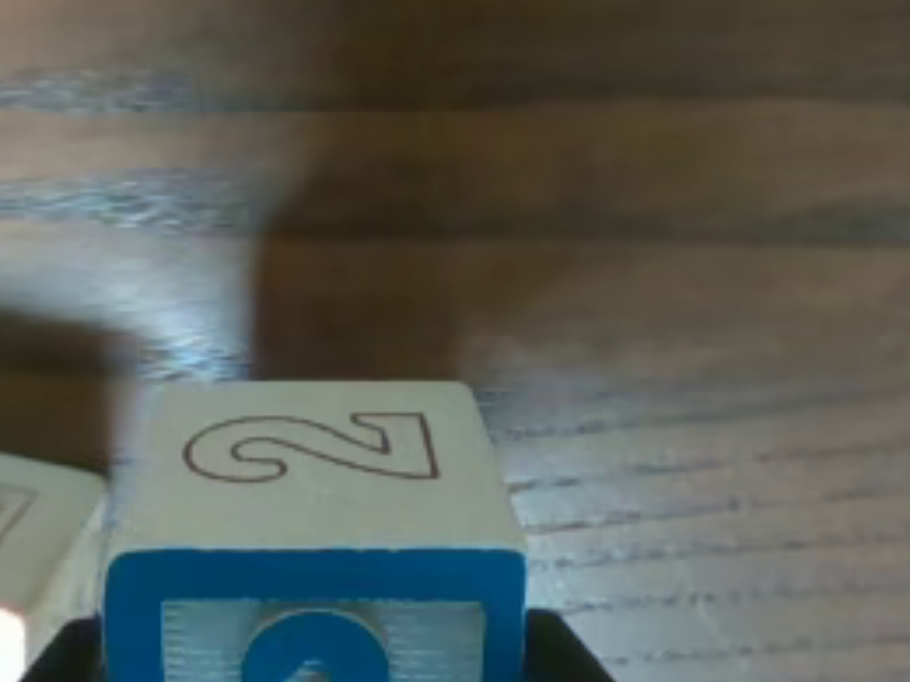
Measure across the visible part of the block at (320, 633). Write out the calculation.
Physical size: about 2.8 cm
Opposite edges: (106, 633), (519, 633)
Size in pixels = 519 - 106 = 413 px
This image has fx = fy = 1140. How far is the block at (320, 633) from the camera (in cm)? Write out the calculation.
Depth = focal length * physical size / size in pixels = 1140 * 2.8 / 413 = 7.7 cm
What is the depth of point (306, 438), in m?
0.093
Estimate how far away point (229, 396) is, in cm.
10.1
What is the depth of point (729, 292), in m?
0.119
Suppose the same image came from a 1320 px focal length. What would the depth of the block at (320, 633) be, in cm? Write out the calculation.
Depth = focal length * physical size / size in pixels = 1320 * 2.8 / 413 = 8.9 cm
